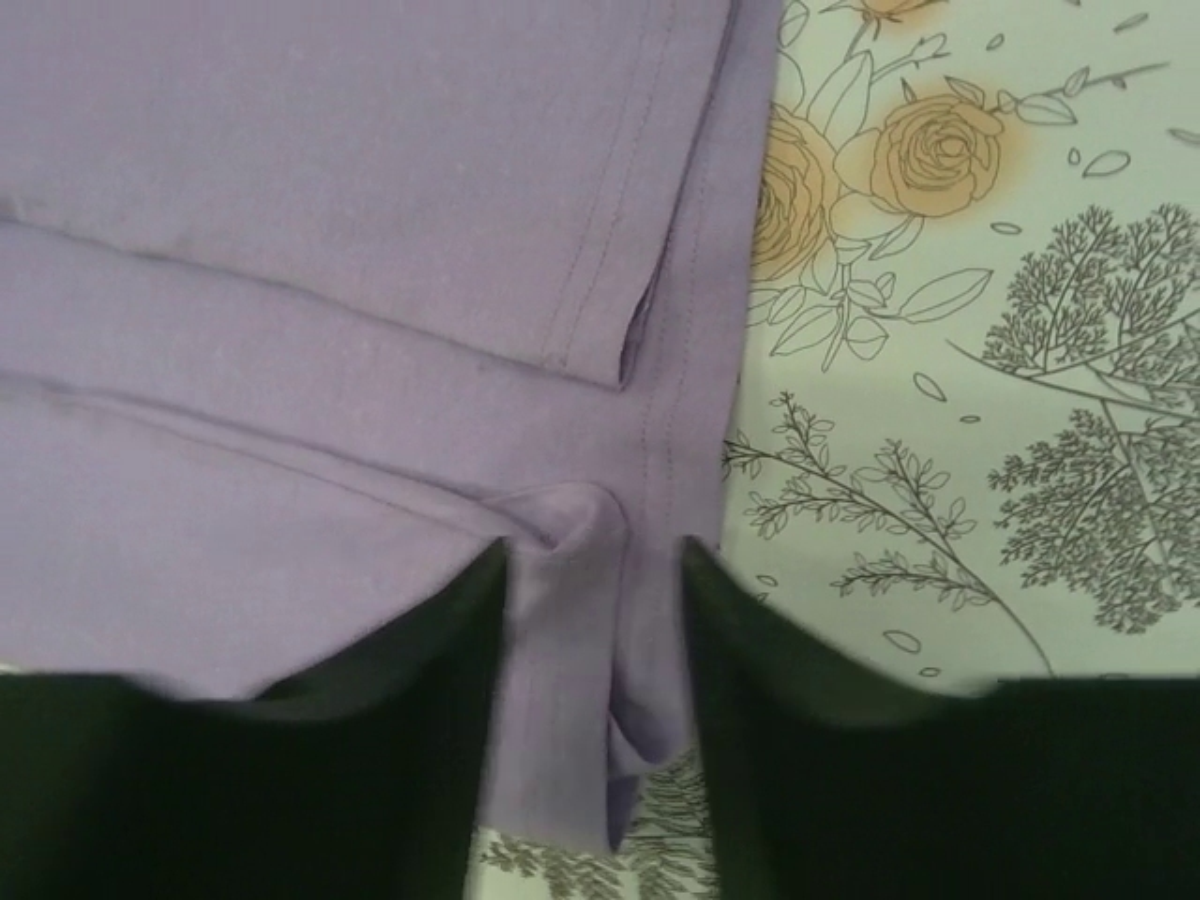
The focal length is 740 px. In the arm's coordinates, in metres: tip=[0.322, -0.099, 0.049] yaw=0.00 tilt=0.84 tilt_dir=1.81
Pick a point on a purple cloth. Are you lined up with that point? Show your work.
Purple cloth: pixel (248, 467)
Spot straight below the gripper: (633, 526)
Offset right in the image ~ -0.115 m
Offset up in the image ~ 0.012 m
Image right, in the arm's axes = (cos(yaw), sin(yaw)) = (cos(0.00), sin(0.00)) = (1.000, 0.000)
Image up, in the arm's axes = (-sin(yaw), cos(yaw)) = (0.000, 1.000)
Move = offset right * image right + offset up * image up = -0.115 * (1.000, 0.000) + 0.012 * (0.000, 1.000) = (-0.115, 0.012) m
Target = tip + move = (0.322, -0.099) + (-0.115, 0.012) = (0.207, -0.087) m
Length of the move = sqrt((-0.115)**2 + 0.012**2) = 0.116 m
Lined up (within 0.02 m)? 0.116 >= 0.02, so no
